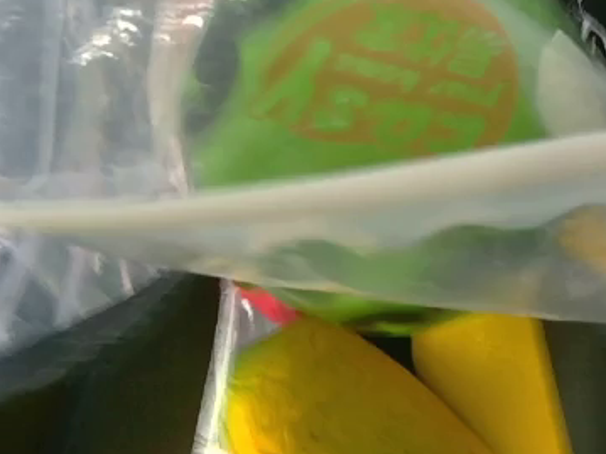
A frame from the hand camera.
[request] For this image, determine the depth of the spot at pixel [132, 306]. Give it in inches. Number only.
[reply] 4.3
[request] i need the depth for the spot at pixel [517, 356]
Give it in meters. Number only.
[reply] 0.153
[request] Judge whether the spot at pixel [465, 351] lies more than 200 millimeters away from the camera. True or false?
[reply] False
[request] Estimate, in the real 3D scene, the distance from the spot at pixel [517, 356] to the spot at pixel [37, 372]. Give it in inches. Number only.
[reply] 4.2
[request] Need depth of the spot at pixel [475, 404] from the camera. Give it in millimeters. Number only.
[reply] 158
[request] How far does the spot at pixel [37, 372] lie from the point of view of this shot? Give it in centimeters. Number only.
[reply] 8.4
